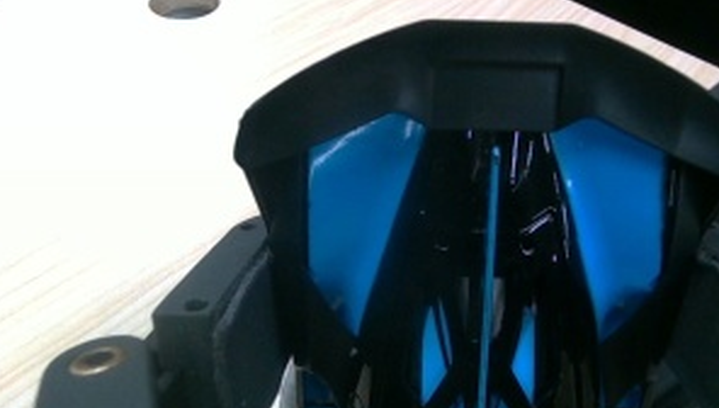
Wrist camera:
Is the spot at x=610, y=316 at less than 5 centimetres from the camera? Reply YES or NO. NO
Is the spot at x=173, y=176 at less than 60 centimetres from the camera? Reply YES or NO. YES
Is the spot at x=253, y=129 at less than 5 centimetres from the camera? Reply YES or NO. NO
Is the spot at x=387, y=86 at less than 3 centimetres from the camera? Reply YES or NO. NO
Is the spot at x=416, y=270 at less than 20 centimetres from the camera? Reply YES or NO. YES
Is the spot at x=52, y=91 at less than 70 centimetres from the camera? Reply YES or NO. YES
